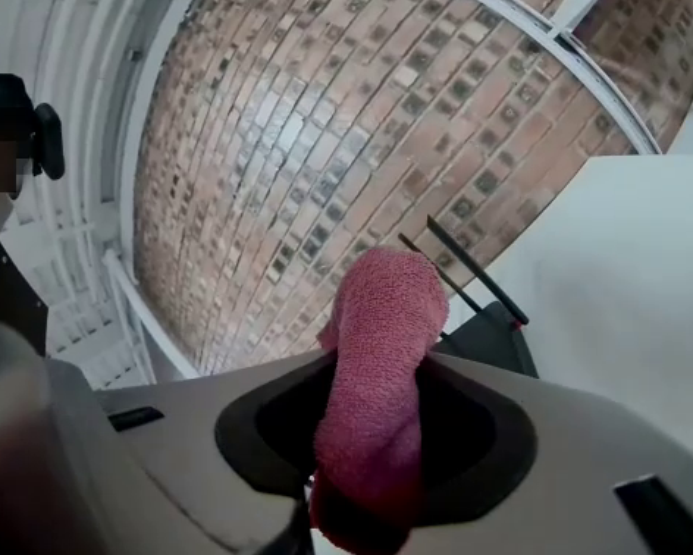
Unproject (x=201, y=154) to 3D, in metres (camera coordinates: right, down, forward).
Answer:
(-0.594, -0.457, 0.734)

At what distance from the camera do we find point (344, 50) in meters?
0.39

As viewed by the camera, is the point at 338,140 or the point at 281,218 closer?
the point at 338,140

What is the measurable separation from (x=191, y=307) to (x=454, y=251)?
1473 mm

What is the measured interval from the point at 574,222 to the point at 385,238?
0.43 metres

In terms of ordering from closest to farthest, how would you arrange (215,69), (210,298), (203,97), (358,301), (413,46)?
(358,301) → (413,46) → (215,69) → (203,97) → (210,298)

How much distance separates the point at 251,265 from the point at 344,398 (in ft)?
2.76

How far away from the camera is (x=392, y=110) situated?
1.387 feet

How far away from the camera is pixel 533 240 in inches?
14.41

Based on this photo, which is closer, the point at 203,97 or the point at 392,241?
the point at 392,241

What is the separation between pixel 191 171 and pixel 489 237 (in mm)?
1123

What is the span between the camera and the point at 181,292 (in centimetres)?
123.6

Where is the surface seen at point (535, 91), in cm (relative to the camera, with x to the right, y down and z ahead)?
(40.7, -39.6, 26.9)

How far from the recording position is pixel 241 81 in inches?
21.24

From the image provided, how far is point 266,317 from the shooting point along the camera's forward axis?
93.8cm

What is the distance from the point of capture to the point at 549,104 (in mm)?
268

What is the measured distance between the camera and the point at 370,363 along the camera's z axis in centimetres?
8.5

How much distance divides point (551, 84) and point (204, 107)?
111.4 centimetres

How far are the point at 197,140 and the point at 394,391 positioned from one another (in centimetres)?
106.3

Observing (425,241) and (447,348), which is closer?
(447,348)

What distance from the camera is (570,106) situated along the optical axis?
0.805 feet

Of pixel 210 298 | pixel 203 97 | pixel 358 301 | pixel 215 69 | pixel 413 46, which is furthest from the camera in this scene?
pixel 210 298

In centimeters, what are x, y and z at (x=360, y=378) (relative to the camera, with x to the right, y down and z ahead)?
(0.5, 3.9, 8.3)
